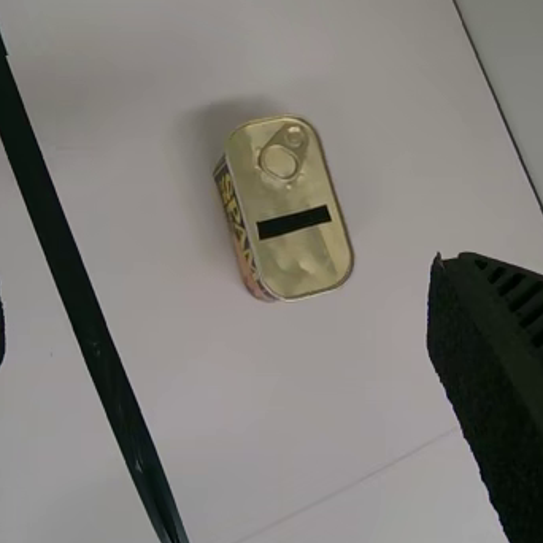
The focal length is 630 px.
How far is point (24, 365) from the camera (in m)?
0.340
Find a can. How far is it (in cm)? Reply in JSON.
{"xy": [284, 218], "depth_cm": 34.1}
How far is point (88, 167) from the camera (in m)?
0.366
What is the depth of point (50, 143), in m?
0.362
